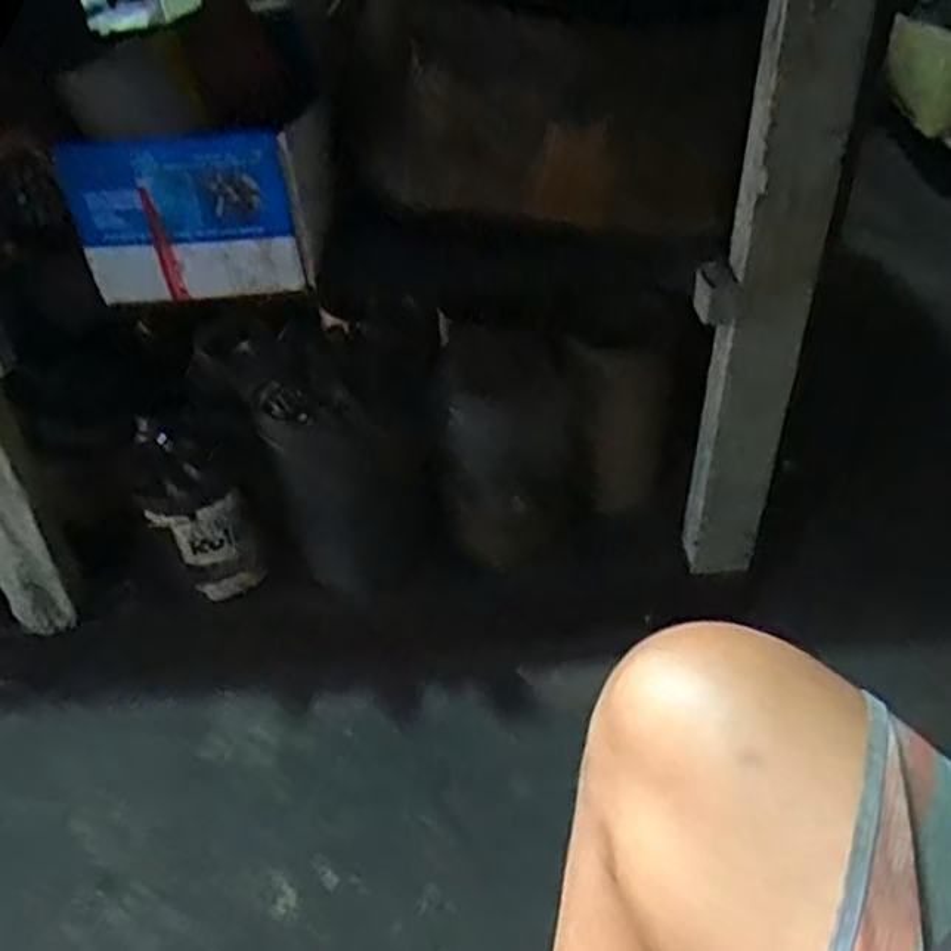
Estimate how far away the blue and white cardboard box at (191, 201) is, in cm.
80.6
